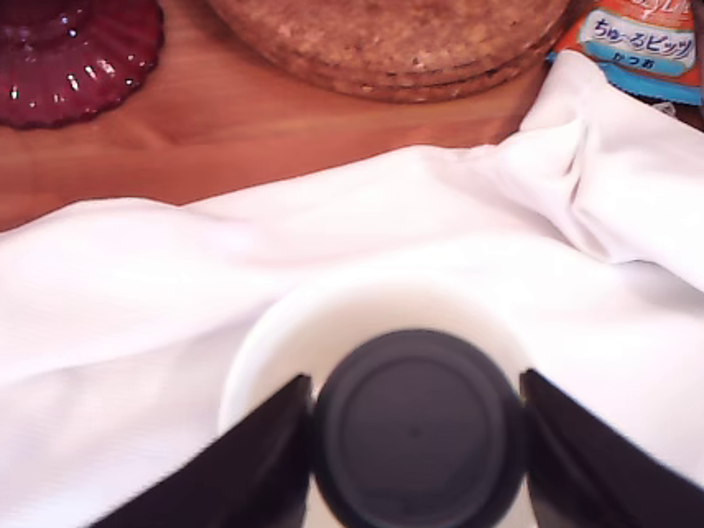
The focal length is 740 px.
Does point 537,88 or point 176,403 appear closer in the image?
point 176,403

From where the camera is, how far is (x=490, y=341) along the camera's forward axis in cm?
19.9

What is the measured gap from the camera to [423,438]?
0.11 meters

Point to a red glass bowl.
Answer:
(18, 9)

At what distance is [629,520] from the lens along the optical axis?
0.08 metres

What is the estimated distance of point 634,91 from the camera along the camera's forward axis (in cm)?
31.3

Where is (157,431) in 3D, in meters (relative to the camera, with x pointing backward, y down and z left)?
(-0.244, 0.053, 0.062)

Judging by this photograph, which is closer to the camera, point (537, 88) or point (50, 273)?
point (50, 273)

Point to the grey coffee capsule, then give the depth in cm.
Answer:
[420, 440], 11.0 cm

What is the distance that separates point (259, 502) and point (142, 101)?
9.14 inches

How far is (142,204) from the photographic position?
0.854 feet

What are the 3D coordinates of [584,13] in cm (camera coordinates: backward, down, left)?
(-31.0, -10.7, -10.0)

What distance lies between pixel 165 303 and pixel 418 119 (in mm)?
128

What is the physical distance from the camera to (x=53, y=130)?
28.9 centimetres

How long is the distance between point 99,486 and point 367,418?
155mm

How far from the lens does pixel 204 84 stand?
30.6 cm

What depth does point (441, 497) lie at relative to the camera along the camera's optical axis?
10.7cm

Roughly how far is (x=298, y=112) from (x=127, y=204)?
8.3 centimetres

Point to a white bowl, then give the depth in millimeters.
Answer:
(283, 349), 193 millimeters

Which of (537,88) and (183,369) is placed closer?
(183,369)
